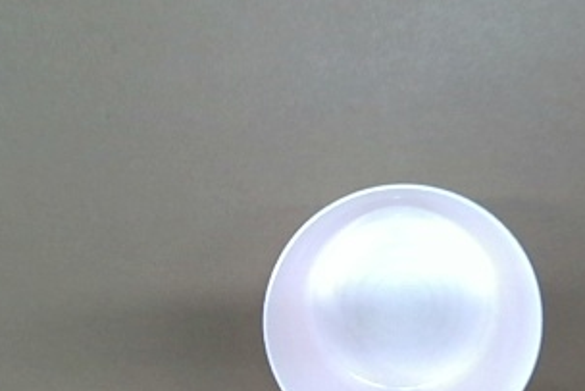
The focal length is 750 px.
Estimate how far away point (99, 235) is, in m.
0.357
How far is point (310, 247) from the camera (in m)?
0.346
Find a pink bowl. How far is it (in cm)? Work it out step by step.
Pixel: (403, 322)
Endpoints: (262, 322), (541, 322)
Apparent size = 541 - 262 = 279 px
Real size ≈ 12.3 cm
Distance from the camera = focal length × real size / apparent size = 750 × 12.3 / 279 = 33.1 cm
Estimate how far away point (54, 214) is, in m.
0.356
